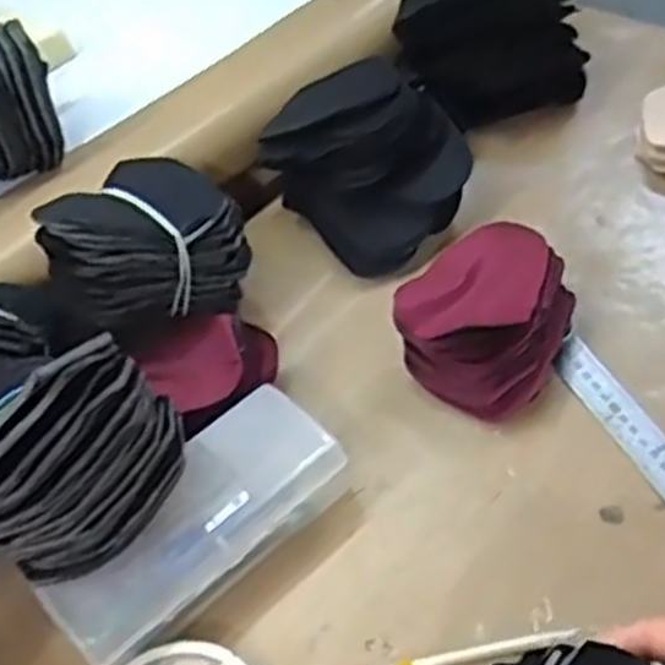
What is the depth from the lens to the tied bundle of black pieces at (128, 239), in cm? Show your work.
Edges: (50, 277), (242, 218)
Physical span across the line of sight ≈ 12.9 cm
Apparent span = sqrt((242 - 50)^2 + (277 - 218)^2) = 201 px
Focal length ≈ 950 px
Depth = focal length * physical span / apparent span = 950 * 12.9 / 201 = 61.0 cm
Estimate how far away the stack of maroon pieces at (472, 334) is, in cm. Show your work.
Edges: (417, 382), (563, 263)
Physical span across the line of sight ≈ 11.8 cm
Apparent span = sqrt((563 - 417)^2 + (382 - 263)^2) = 188 px
Depth = focal length * physical span / apparent span = 950 * 11.8 / 188 = 59.6 cm
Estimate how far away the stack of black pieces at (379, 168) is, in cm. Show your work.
Edges: (301, 89), (441, 231)
Physical span across the line of sight ≈ 14.4 cm
Apparent span = sqrt((441 - 301)^2 + (231 - 89)^2) = 199 px
Depth = focal length * physical span / apparent span = 950 * 14.4 / 199 = 68.7 cm
